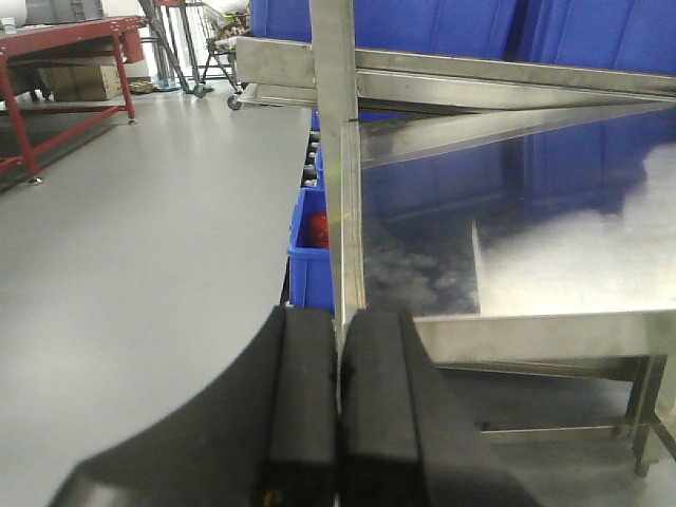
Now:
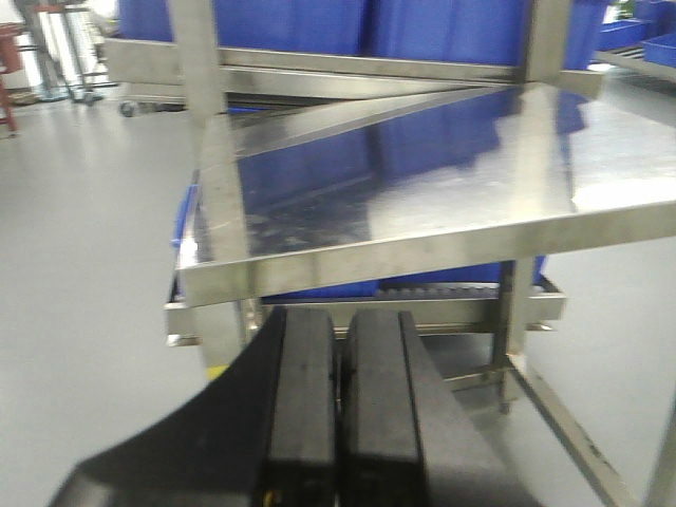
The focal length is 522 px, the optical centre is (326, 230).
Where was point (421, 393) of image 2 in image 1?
on the gripper
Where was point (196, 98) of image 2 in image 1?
[330, 103]
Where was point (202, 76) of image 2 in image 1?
[336, 80]
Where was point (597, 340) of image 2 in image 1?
out of view
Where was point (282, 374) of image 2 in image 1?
on the gripper
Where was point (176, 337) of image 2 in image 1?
hidden
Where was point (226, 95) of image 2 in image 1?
[358, 100]
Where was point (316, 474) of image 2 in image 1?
on the gripper
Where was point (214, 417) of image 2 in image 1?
on the gripper
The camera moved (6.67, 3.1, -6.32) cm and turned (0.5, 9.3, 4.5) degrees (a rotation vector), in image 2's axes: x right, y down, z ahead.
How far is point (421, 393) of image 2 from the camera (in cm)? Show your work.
Same point in image 1: it moves with the camera, so can't triangulate
Estimated depth ~ 8.5 cm
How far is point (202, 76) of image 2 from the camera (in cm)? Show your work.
Same point in image 1: (336, 80)
Lens distortion: small
With the camera's turn undone = (336, 80) rotated by (-0.5, -9.3, -4.5) degrees = (239, 86)
Shift in x = 239 - 202 = 37 px
Pixels from centre = 239 - 326 = -87 px
Depth = (focal length * move right - pixels from centre * move ahead) / shift = (522 * 6.67 - (-87) * (-6.32)) / 37 = (3481.74 - 549.84) / 37 = 2931.9 / 37 = 79.2 cm
